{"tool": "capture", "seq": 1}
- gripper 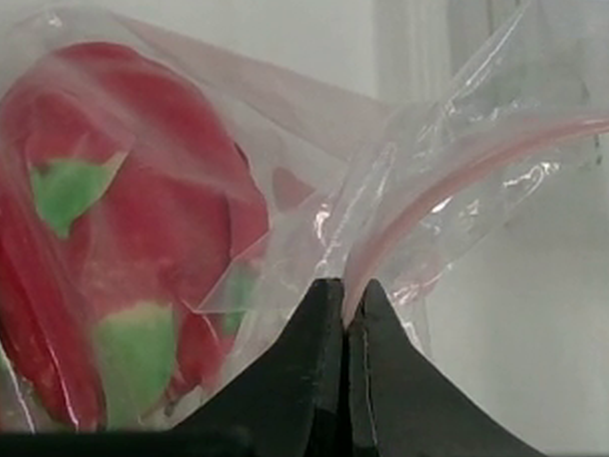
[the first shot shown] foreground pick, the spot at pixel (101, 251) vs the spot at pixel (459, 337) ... the spot at pixel (101, 251)
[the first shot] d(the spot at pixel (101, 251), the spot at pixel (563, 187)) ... 300 millimetres
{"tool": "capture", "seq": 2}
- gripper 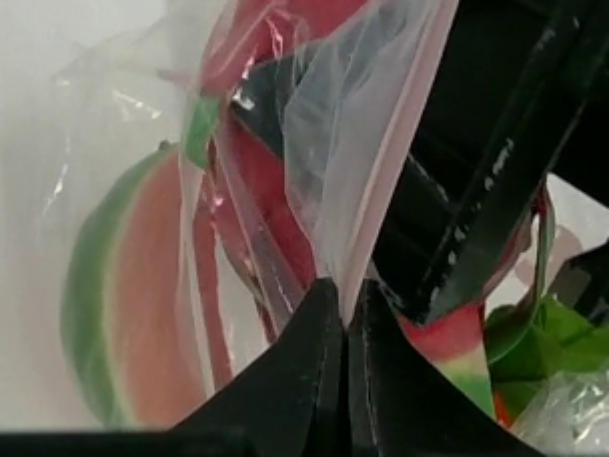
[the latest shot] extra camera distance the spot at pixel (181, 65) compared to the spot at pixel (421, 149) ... 321 millimetres
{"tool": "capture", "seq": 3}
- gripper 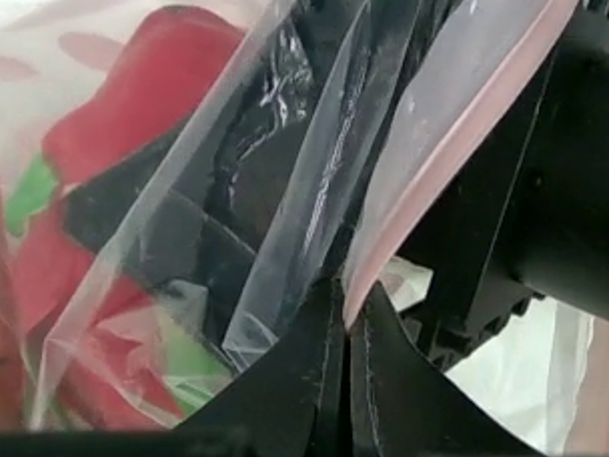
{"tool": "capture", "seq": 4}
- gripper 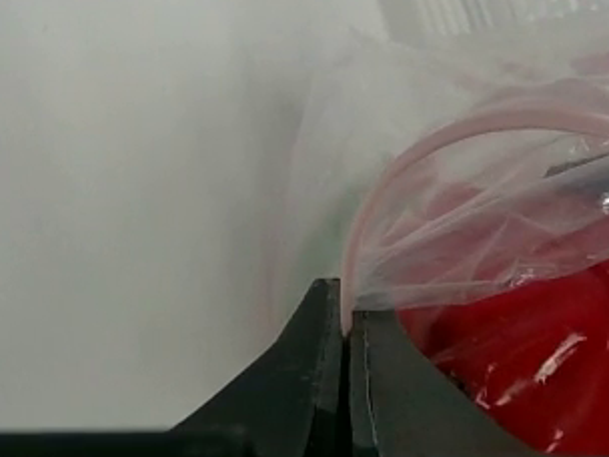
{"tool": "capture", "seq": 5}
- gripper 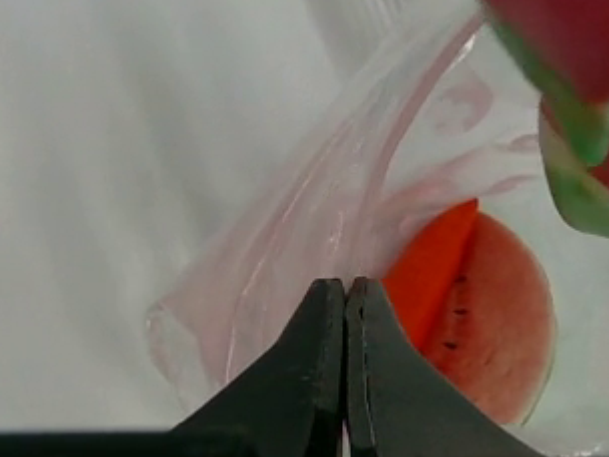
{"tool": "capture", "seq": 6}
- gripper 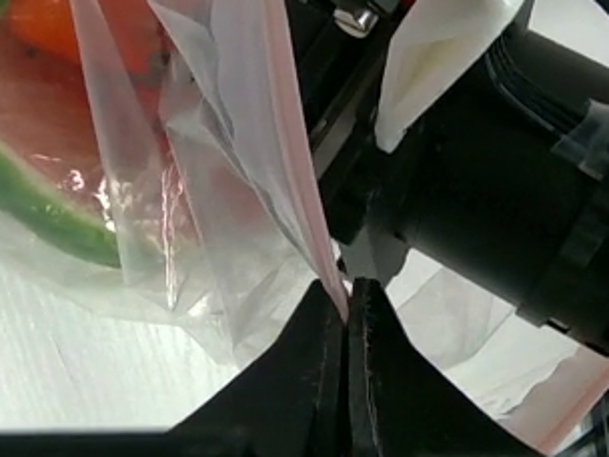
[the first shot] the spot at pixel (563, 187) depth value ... 442 millimetres
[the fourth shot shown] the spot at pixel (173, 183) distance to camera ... 325 millimetres
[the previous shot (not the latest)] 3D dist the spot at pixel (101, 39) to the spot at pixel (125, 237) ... 85 millimetres
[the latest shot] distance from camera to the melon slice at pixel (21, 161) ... 265 millimetres
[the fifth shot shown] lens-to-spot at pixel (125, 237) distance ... 326 millimetres
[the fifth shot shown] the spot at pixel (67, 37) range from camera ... 326 millimetres
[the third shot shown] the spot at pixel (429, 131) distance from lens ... 136 millimetres
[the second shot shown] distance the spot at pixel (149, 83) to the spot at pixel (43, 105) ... 66 millimetres
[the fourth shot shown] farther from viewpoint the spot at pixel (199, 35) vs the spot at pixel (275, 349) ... the spot at pixel (199, 35)
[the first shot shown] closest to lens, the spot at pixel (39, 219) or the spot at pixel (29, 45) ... the spot at pixel (39, 219)
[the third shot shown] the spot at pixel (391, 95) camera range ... 142 millimetres
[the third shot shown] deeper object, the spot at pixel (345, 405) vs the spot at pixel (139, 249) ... the spot at pixel (139, 249)
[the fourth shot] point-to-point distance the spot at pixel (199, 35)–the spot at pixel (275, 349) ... 262 millimetres
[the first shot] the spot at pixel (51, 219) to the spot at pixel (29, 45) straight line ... 111 millimetres
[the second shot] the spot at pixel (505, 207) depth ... 141 millimetres
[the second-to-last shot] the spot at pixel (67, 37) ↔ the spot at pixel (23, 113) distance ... 39 millimetres
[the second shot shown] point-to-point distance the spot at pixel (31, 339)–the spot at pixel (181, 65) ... 188 millimetres
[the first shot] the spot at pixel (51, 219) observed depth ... 226 millimetres
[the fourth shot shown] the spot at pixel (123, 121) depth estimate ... 324 millimetres
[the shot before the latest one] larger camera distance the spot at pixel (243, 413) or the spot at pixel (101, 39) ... the spot at pixel (101, 39)
